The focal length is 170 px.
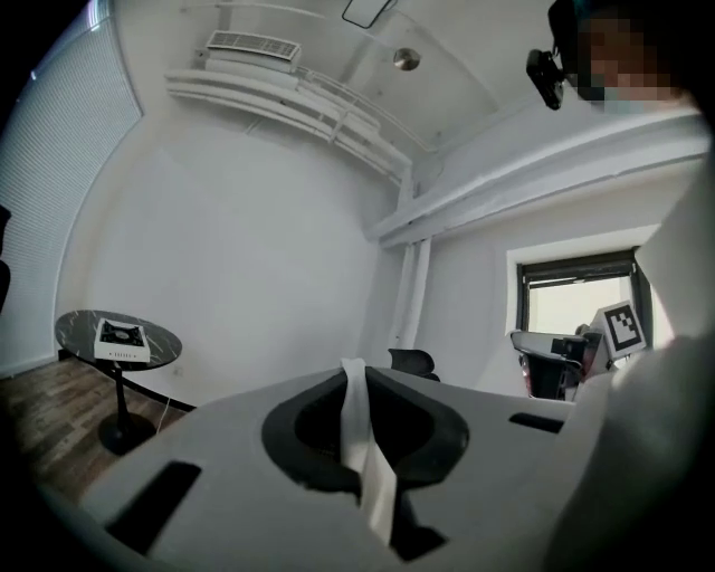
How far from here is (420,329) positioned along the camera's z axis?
145.6 centimetres

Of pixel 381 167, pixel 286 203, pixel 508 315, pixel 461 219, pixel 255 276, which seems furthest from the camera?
pixel 381 167

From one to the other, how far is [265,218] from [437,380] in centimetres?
183.0

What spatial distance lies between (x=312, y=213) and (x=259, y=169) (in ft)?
2.285

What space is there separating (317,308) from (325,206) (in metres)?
1.014

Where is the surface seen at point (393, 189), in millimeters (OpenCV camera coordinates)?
(489, -1288, 2064)

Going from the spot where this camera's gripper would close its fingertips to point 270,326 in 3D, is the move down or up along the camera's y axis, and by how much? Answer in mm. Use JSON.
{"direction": "down", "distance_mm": 292}

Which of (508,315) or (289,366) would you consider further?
(289,366)

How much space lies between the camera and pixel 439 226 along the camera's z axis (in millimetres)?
1196

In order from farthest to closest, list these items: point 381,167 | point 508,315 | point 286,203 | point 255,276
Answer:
point 381,167, point 286,203, point 255,276, point 508,315

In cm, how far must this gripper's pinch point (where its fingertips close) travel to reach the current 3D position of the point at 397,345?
136.1

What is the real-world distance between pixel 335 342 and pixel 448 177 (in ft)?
6.361

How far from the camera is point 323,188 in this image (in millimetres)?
1587

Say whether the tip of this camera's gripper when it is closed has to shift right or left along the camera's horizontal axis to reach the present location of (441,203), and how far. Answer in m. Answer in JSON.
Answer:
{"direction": "right", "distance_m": 0.550}

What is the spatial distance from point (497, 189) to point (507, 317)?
0.806m

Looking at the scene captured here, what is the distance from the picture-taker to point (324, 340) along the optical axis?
1.477m

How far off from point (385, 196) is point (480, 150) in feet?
3.884

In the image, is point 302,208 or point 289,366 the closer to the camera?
point 289,366

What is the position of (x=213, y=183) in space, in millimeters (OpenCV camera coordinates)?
(-1276, -902, 1092)

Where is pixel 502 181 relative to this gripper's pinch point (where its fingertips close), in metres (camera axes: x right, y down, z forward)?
(0.867, -0.681, 0.626)

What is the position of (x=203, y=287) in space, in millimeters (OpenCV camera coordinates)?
(-1201, 22, 1051)

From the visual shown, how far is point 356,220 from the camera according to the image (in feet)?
5.723

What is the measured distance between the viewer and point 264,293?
4.186ft

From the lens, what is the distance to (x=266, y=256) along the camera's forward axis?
130.3 centimetres

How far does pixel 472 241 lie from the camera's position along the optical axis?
1.239m

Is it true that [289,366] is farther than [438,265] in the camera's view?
No

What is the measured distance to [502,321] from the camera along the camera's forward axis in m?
0.874
